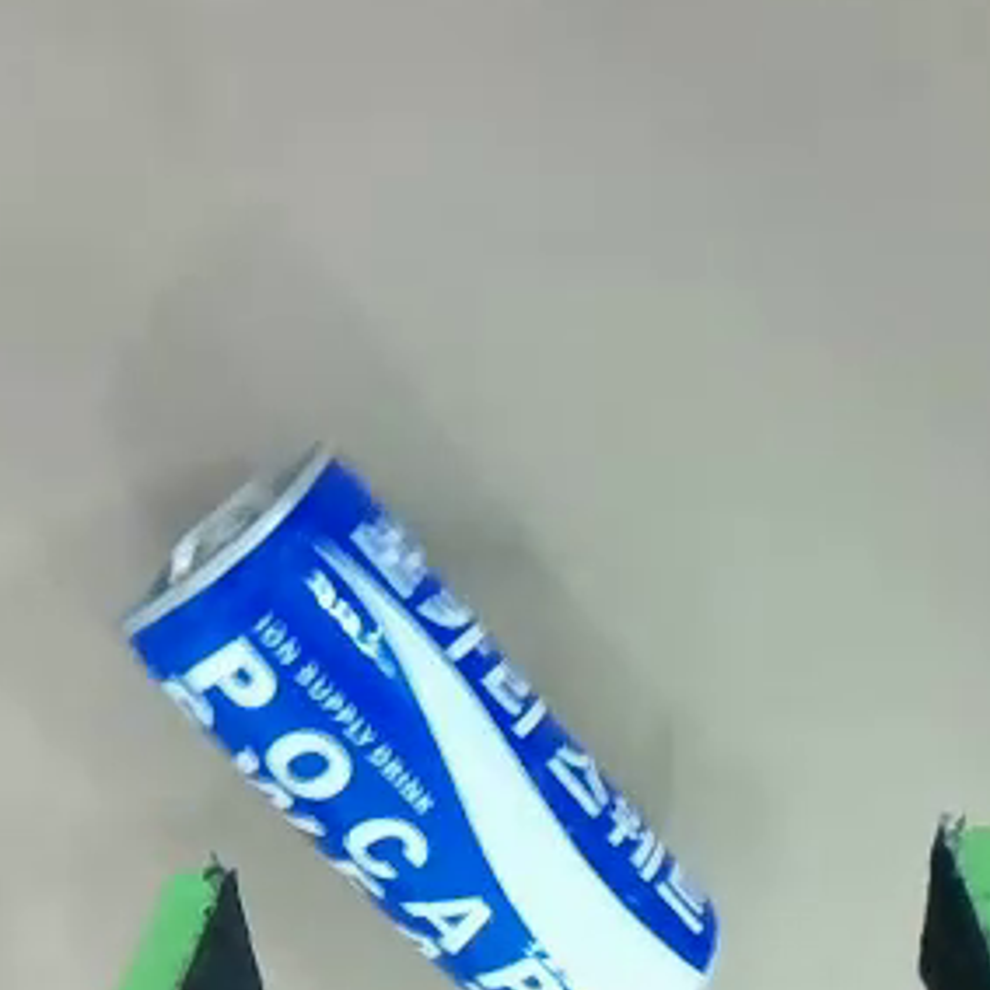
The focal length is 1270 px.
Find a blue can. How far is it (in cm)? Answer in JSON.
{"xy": [302, 627], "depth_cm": 19.8}
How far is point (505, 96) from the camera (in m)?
0.241
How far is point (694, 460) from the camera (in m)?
0.263
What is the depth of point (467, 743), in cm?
21.0
